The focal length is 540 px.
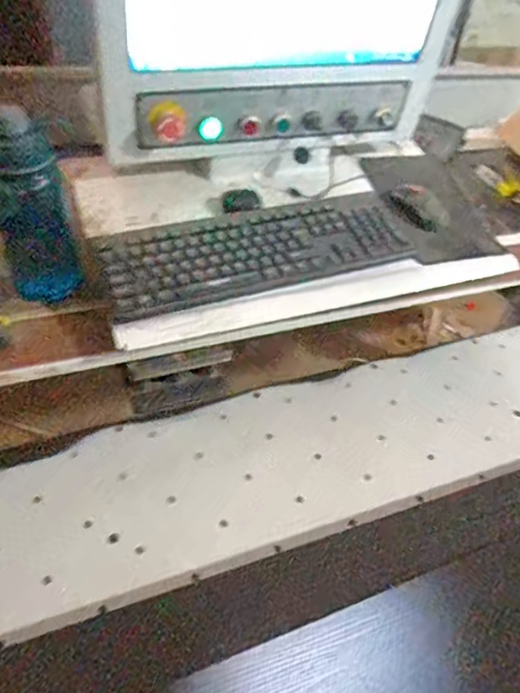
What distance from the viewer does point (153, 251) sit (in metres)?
0.690

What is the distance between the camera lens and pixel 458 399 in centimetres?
82.7

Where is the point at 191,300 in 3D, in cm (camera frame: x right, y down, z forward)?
(-8.5, -5.7, 66.9)

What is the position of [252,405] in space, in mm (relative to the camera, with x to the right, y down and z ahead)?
(-10, 85, 775)

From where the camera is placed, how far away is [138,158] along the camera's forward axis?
2.455 feet

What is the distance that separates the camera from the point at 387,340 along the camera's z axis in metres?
2.123

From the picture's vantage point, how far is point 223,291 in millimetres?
685

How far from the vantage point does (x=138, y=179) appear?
792 mm

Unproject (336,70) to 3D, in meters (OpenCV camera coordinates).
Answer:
(0.107, -0.384, 0.748)

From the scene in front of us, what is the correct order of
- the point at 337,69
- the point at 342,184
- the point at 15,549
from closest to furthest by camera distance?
the point at 15,549
the point at 337,69
the point at 342,184

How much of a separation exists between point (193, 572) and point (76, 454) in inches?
8.65

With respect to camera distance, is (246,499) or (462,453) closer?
(246,499)

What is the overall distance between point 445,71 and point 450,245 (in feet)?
3.444

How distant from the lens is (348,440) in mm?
756

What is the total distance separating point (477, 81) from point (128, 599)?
1.680 meters

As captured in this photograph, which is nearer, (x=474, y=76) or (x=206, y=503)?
(x=206, y=503)

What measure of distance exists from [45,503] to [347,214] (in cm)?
55.9

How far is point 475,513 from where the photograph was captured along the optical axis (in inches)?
24.71

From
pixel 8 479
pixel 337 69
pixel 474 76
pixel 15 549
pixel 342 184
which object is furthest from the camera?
pixel 474 76

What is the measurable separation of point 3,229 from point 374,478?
563mm

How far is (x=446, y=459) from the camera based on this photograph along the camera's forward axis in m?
0.749

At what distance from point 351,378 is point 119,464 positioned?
1.184 ft
